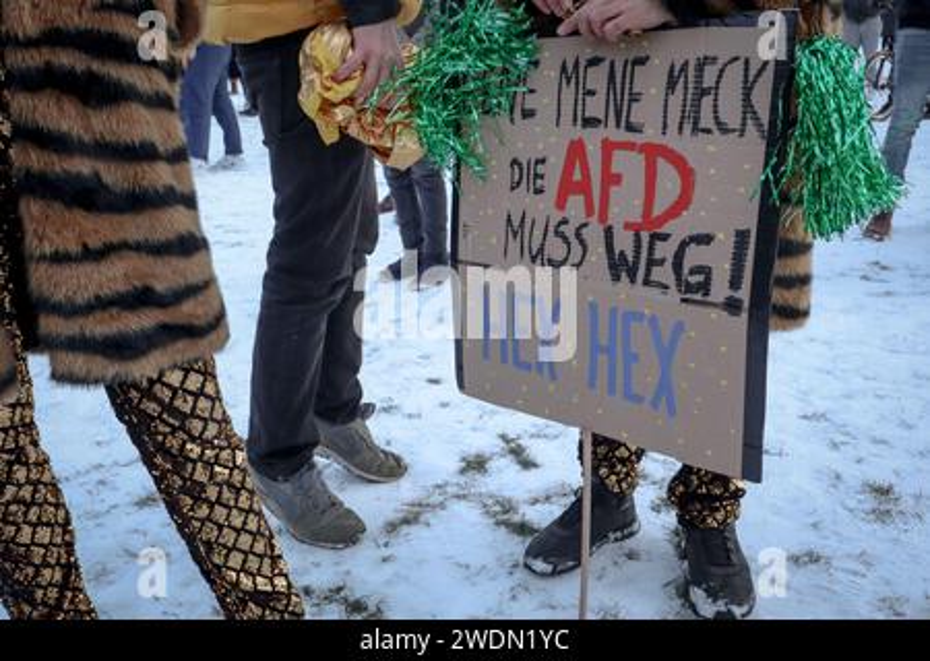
Of the cardboard protest sign at (631, 244) and the gray jeans at (306, 269), which has the smaller depth?
Answer: The cardboard protest sign
Of the point at (771, 155) and the black sneaker at (569, 531), which has the smaller depth?
Answer: The point at (771, 155)
Of the gray sneaker at (311, 509) and the point at (668, 186), which has the smaller depth?
Answer: The point at (668, 186)
Of the point at (466, 277) and the point at (711, 60), which has the smaller depth?
Answer: The point at (711, 60)
How far does the point at (668, 186) sit from the cardboard protest sign at (631, 244)?
Answer: About 0.11 m
How far do you reckon the point at (711, 60) is from the black sneaker at (569, 531)?
Answer: About 0.97 m
